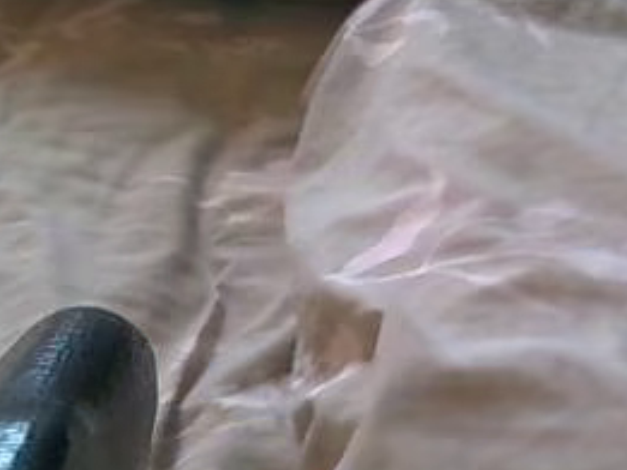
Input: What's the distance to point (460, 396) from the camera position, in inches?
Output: 12.7 inches
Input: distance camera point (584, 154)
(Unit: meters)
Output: 0.433 meters
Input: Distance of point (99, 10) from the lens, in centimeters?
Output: 70.0 centimeters
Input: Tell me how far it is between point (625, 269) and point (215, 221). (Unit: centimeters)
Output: 25.2 centimeters
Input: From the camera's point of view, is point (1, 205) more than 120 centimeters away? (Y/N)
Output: N
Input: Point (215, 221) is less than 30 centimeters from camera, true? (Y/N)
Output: N
